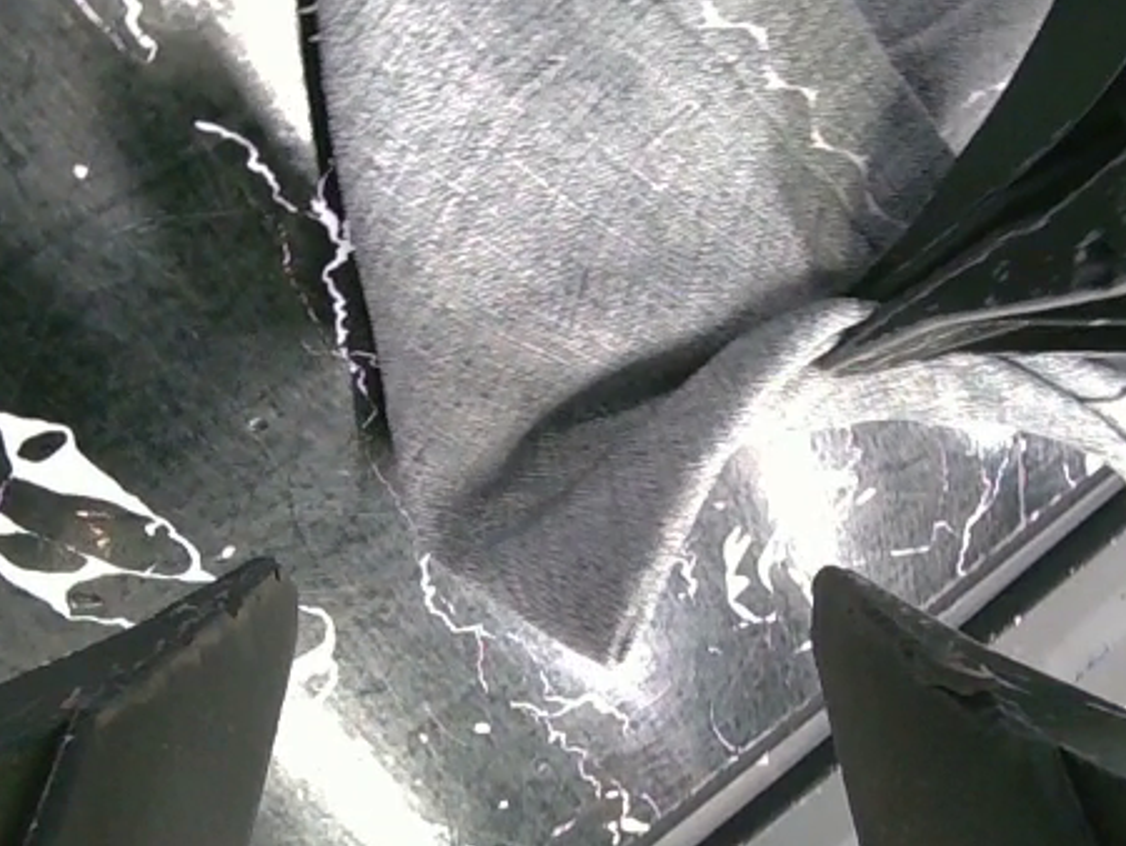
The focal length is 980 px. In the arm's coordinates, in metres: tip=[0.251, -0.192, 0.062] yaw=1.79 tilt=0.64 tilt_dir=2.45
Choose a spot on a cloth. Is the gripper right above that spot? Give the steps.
Cloth: pixel (644, 88)
Going straight down, the gripper lands at: (445, 470)
Offset right in the picture ≈ 0.040 m
Offset up in the picture ≈ 0.066 m
Picture right, in the arm's axes = (cos(yaw), sin(yaw)) = (cos(1.79), sin(1.79)) = (-0.217, 0.976)
Picture up, in the arm's axes = (-sin(yaw), cos(yaw)) = (-0.976, -0.217)
Move = offset right × picture right + offset up × picture up = 0.040 × (-0.217, 0.976) + 0.066 × (-0.976, -0.217) = (-0.073, 0.025) m
Goal = tip + move = (0.251, -0.192) + (-0.073, 0.025) = (0.178, -0.167) m
Length of the move = √((-0.073)² + 0.025²) = 0.077 m
Lined up (within 0.02 m)? 0.077 ≥ 0.02, so no
